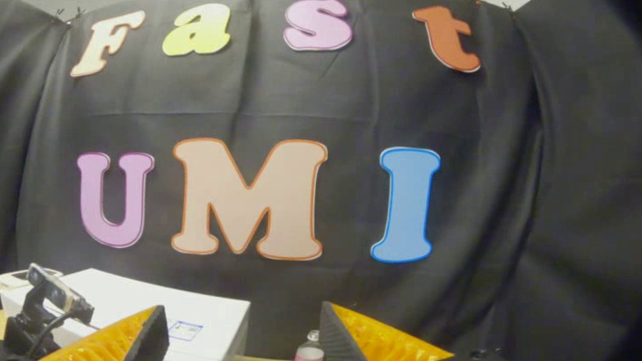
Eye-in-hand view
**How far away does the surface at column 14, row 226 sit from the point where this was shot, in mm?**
545

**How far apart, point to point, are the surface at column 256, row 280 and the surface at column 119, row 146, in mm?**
540

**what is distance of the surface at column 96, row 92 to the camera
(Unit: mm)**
640

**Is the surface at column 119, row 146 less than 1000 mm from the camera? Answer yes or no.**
Yes.

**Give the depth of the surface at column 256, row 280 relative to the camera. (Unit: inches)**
24.4

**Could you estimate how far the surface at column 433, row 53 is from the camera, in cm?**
68.9

